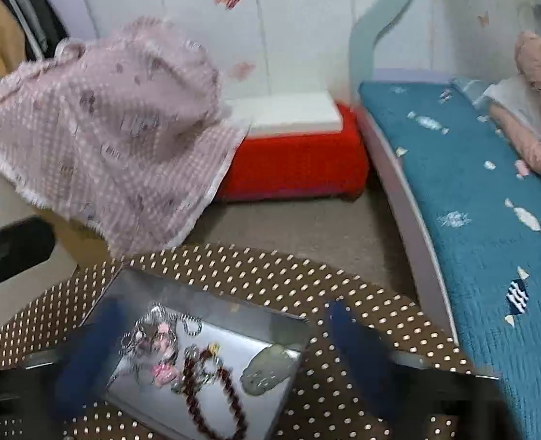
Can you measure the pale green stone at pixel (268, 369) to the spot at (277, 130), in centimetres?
102cm
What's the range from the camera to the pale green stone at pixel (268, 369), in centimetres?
20cm
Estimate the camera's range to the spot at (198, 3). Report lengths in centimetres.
98cm
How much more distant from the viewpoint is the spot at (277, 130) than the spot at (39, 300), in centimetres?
86cm
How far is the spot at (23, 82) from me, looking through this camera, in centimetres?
64cm
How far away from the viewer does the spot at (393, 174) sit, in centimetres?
88cm
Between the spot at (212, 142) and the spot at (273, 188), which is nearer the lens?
the spot at (212, 142)
